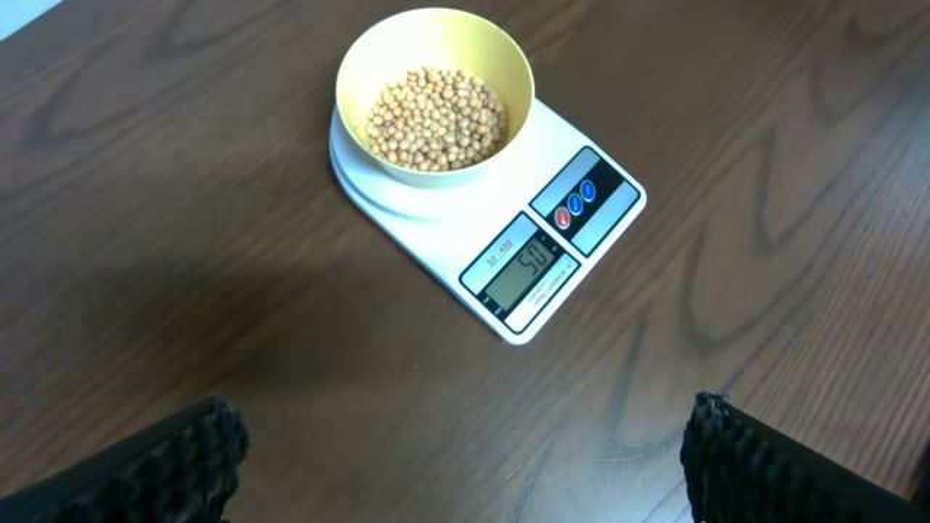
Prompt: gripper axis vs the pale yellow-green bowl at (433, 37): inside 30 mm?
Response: no

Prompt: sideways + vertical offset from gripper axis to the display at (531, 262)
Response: 42 mm to the right; 67 mm down

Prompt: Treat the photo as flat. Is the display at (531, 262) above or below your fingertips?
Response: above

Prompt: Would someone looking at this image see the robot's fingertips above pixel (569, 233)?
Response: no

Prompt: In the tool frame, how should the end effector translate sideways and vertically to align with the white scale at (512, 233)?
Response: 30 mm to the right; 51 mm down

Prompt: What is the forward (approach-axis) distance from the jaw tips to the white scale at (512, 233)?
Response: about 226 mm

